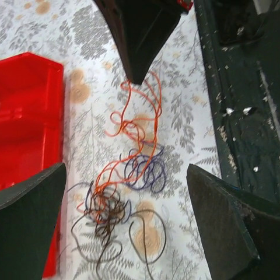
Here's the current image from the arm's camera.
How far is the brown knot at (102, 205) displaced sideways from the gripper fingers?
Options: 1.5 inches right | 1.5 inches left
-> 1.5 inches left
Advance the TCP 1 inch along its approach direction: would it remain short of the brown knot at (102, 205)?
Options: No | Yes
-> Yes
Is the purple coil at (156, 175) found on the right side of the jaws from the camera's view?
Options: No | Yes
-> Yes
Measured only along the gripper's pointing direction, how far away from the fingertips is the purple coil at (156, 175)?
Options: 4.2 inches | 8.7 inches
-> 4.2 inches
